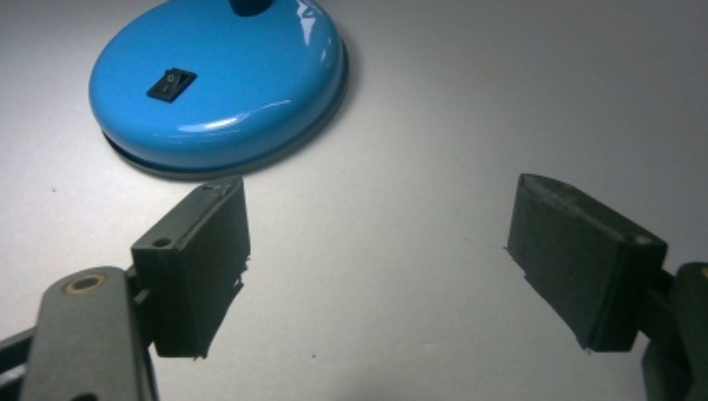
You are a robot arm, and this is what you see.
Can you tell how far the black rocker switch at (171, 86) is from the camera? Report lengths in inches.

About 7.0 inches

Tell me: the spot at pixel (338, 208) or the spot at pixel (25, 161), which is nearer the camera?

The spot at pixel (338, 208)

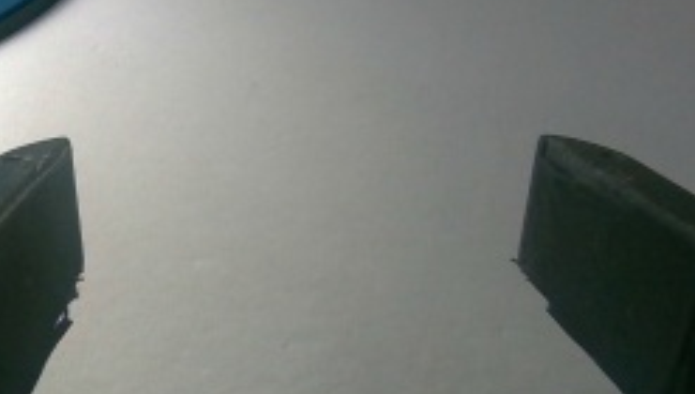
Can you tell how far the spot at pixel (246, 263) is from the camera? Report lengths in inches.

About 5.9 inches

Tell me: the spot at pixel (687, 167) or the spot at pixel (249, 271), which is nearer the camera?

The spot at pixel (249, 271)

